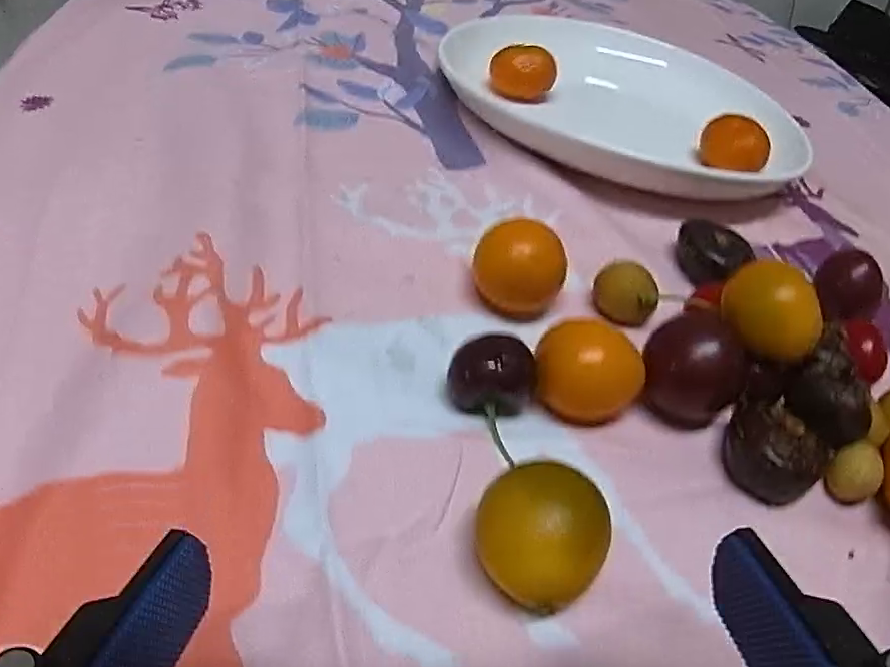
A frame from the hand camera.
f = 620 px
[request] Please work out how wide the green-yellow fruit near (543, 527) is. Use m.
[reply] 0.038
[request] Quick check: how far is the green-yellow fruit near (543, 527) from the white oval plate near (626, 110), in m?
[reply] 0.336
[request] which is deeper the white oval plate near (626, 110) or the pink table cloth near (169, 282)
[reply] white oval plate
